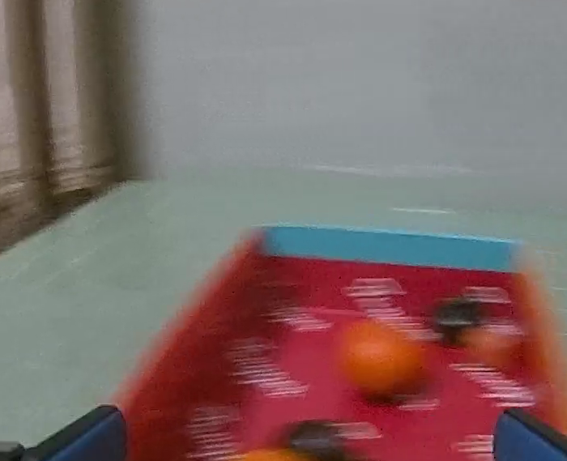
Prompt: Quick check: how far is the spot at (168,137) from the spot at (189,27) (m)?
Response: Roughly 0.138 meters in a straight line.

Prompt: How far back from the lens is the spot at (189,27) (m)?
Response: It's 0.674 meters away.

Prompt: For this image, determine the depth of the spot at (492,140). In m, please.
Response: About 0.588 meters.

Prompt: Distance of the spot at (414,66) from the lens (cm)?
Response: 59.6 centimeters or so.

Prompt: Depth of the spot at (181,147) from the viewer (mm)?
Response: 728 millimeters from the camera.

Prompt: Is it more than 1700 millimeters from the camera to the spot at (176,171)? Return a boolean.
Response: False

